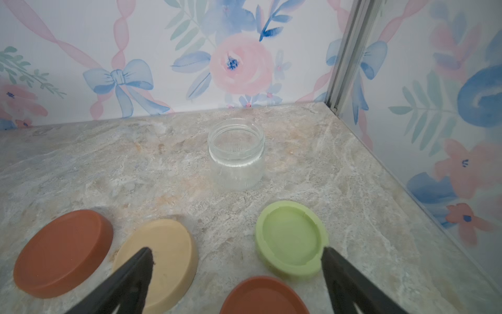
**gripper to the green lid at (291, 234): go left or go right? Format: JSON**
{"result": "right"}

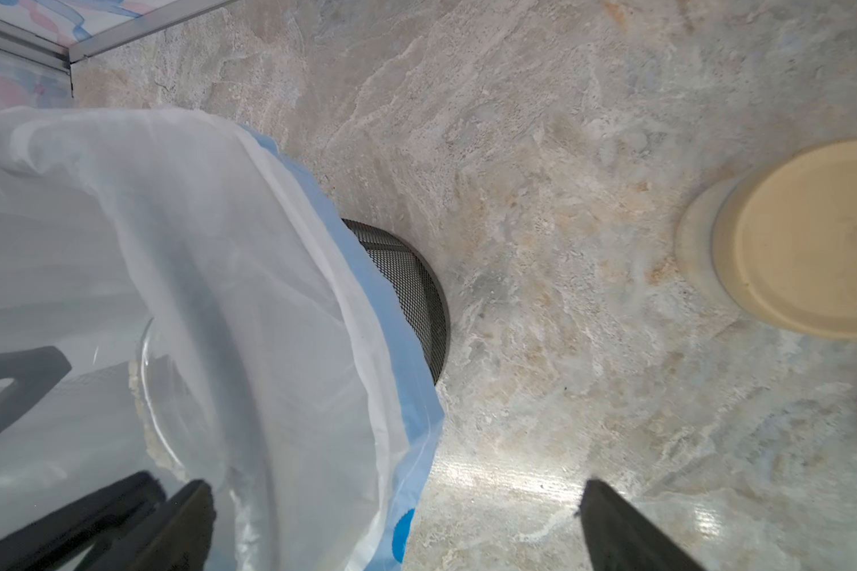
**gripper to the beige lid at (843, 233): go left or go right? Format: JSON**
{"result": "right"}

